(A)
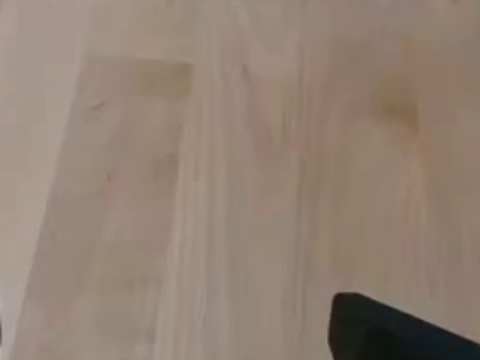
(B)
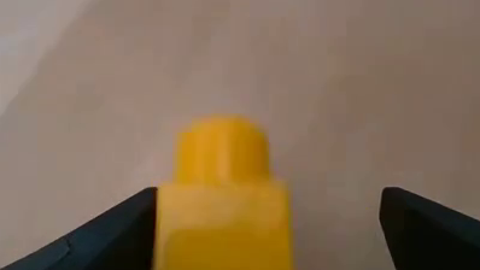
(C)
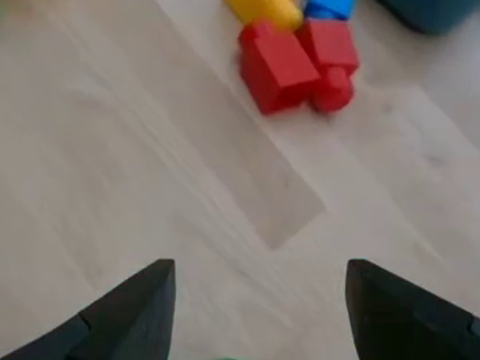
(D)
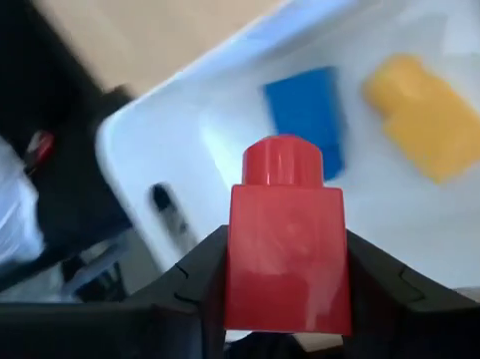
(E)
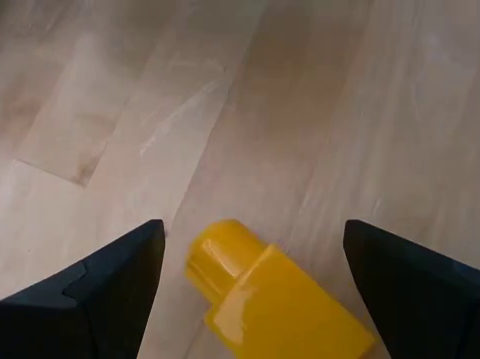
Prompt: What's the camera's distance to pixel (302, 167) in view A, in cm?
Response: The camera is 24.3 centimetres from pixel (302, 167) in view A.

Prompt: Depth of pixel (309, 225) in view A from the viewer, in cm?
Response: 22.9 centimetres or so.

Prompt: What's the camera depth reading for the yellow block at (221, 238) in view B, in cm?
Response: Close to 9.0 centimetres.

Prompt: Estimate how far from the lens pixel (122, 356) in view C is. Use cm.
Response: The depth is 6.5 centimetres.

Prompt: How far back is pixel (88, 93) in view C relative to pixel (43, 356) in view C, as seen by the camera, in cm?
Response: Pixel (88, 93) in view C is farther by 20.9 centimetres.

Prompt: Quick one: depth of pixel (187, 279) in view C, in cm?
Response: I'd estimate 23.3 centimetres.

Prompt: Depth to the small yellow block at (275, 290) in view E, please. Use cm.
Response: It's about 9.3 centimetres away.

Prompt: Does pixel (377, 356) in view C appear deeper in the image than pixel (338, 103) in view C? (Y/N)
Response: N

